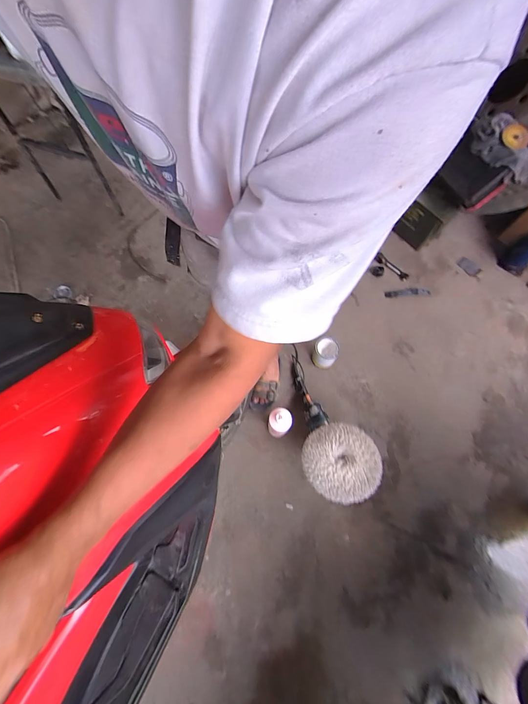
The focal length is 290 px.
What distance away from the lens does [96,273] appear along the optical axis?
1.463m

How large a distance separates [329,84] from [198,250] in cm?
69.2

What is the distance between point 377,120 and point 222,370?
214 mm

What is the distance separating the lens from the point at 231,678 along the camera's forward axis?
0.930m

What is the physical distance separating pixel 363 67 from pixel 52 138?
2.406 metres

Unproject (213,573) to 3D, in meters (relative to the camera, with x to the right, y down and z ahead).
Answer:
(-0.181, 0.785, 1.047)

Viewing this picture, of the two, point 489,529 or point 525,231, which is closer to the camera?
point 489,529

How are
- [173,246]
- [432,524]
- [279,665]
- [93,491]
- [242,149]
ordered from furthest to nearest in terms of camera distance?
[432,524] → [279,665] → [173,246] → [93,491] → [242,149]

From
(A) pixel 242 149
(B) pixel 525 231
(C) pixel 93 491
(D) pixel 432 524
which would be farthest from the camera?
(B) pixel 525 231

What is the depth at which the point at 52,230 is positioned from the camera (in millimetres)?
1552

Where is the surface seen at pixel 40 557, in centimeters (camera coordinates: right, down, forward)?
(-18.9, 17.3, 24.8)

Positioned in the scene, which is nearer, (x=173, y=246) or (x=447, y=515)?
(x=173, y=246)

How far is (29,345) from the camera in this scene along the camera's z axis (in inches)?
13.88

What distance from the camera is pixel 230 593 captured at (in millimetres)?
1008

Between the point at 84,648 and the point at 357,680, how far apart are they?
0.842m

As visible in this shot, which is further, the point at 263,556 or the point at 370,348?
the point at 370,348

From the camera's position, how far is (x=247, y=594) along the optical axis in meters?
1.013

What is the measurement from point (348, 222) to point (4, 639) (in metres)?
0.384

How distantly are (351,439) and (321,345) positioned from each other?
1.373 ft

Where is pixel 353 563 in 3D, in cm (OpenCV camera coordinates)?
(32.1, 76.0, 106.1)

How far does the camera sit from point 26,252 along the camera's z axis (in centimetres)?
149.9

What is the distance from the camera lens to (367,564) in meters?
1.053

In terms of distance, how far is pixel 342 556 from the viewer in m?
1.075
